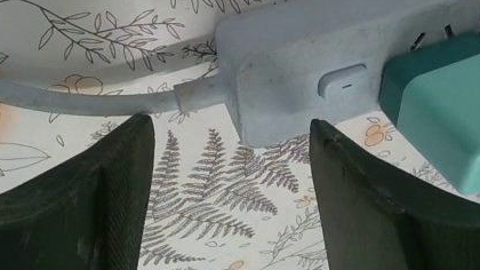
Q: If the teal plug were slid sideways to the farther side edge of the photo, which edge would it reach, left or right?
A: left
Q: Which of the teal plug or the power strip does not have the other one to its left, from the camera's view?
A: the power strip
